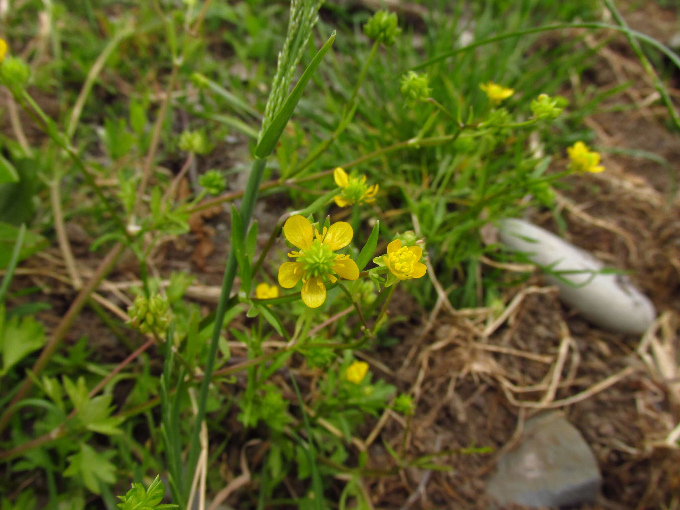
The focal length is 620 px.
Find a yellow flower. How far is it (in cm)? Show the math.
Pixel: (316, 258)
Opposite edges: (308, 306), (324, 226)
Span in pixels = √((324 − 308)² + (306 − 226)²) = 82 px
Actual span ≈ 1.4 cm
Depth = focal length × actual span / span in pixels = 620 × 1.4 / 82 = 10.6 cm
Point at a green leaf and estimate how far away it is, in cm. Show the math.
Pixel: (290, 105)
Opposite edges: (258, 157), (334, 31)
Span in pixels = √((334 − 258)² + (157 − 31)²) = 147 px
Actual span ≈ 2.5 cm
Depth = focal length × actual span / span in pixels = 620 × 2.5 / 147 = 10.5 cm
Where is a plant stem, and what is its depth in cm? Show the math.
Pixel: (222, 307)
Opposite edges: (190, 473), (258, 158)
Span in pixels = √((258 − 190)² + (473 − 158)²) = 322 px
Actual span ≈ 6.3 cm
Depth = focal length × actual span / span in pixels = 620 × 6.3 / 322 = 12.1 cm
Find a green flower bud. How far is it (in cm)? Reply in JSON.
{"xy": [149, 314], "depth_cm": 12.9}
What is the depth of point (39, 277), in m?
0.188
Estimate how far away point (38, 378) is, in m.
0.162
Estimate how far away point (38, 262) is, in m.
0.189
